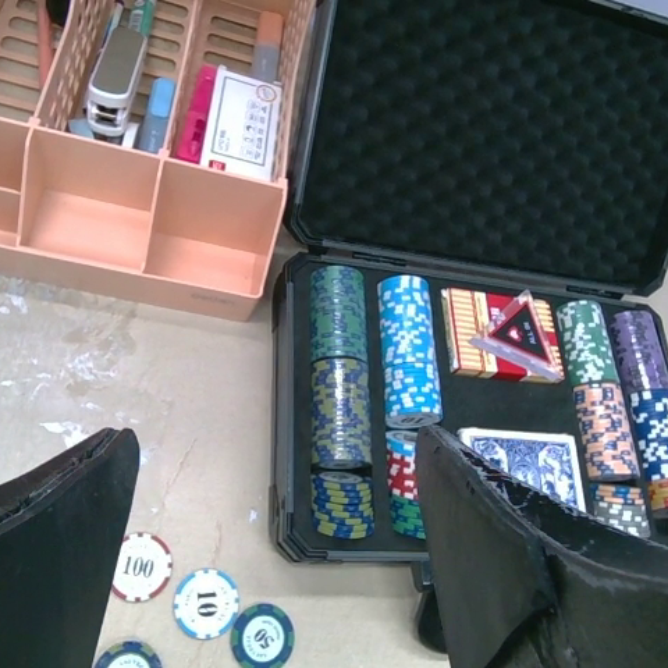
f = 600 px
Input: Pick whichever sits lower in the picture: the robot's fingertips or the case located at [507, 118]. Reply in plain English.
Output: In the picture, the robot's fingertips appear lower than the case located at [507, 118].
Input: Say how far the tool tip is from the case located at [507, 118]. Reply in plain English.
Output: Straight-line range from the fingertips to the case located at [507, 118]: 39.8 centimeters.
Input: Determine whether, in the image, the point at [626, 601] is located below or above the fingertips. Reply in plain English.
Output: In the image, the point at [626, 601] is below the fingertips.
